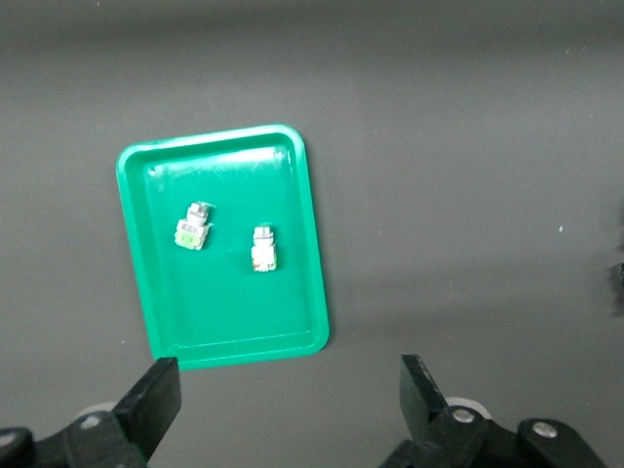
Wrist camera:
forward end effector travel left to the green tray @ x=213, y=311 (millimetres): 409
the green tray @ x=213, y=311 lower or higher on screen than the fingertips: higher
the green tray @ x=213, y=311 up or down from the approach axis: down
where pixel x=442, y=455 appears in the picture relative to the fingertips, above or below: below
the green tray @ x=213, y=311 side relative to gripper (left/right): left
